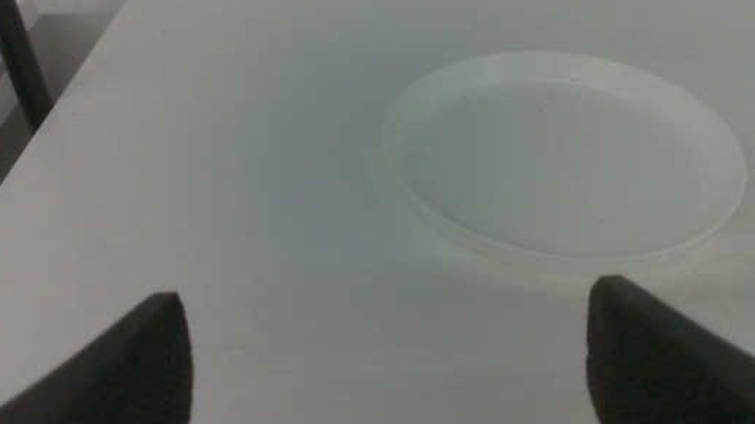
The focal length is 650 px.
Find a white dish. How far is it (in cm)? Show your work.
Location: (567, 162)
Endpoints: (389, 162), (744, 162)
Size in the image = 744 - 389 = 355 px
Physical size ≈ 18.6 cm
Distance from the camera = focal length · physical size / size in the image = 650 · 18.6 / 355 = 34.1 cm
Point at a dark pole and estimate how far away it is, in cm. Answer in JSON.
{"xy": [7, 31], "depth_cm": 39.3}
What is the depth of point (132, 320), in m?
0.103
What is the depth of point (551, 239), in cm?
32.0
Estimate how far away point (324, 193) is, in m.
0.355
